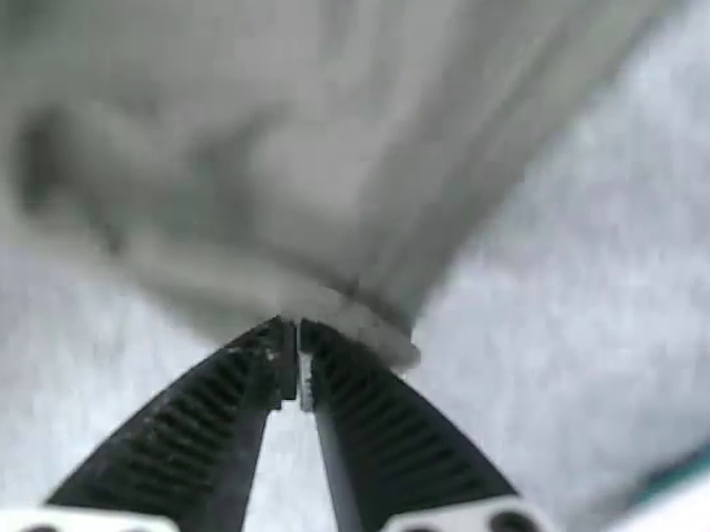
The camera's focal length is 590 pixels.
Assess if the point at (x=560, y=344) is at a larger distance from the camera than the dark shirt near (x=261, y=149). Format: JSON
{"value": true}
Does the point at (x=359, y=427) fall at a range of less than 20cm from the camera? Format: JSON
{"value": true}
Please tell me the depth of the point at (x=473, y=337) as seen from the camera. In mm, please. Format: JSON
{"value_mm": 177}
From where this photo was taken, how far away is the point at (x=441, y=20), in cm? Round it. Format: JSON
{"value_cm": 12}
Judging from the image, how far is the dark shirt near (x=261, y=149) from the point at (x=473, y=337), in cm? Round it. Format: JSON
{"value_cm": 8}
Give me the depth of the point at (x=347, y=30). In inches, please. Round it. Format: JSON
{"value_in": 5}
